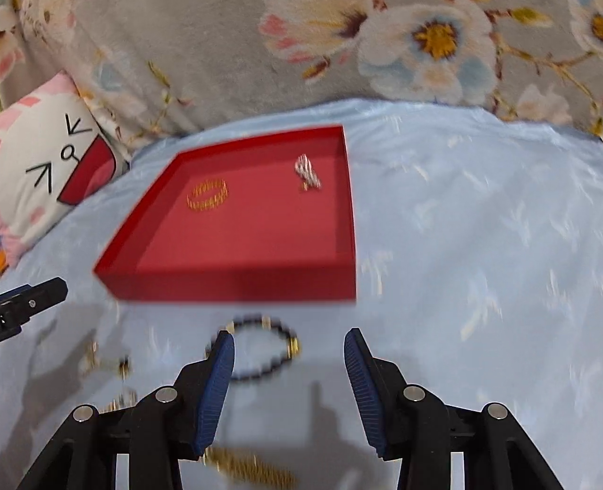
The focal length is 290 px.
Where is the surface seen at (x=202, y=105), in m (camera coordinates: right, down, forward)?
(-0.187, -0.273, 0.494)

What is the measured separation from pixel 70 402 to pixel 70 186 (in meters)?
0.482

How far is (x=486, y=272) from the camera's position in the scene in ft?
0.693

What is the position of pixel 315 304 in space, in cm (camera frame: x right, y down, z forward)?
(1.1, 4.7, 22.7)

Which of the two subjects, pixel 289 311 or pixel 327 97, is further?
pixel 327 97

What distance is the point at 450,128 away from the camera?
1.177ft

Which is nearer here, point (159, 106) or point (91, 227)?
point (91, 227)

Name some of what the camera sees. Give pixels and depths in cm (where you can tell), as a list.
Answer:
- gold bracelet (208, 195)
- black bead bracelet (264, 347)
- grey floral blanket (382, 19)
- red tray (240, 286): 21.9 cm

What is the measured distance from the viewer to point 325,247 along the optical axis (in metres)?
0.270

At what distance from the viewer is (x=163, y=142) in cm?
55.8

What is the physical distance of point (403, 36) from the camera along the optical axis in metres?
0.330

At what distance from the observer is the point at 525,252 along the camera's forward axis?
0.213 metres

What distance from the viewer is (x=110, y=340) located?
8.89 inches

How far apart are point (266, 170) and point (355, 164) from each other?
0.121m

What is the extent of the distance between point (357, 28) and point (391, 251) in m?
0.337

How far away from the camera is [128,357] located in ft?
0.688

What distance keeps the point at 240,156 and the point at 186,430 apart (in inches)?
15.19

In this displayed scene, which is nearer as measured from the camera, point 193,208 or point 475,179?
point 475,179
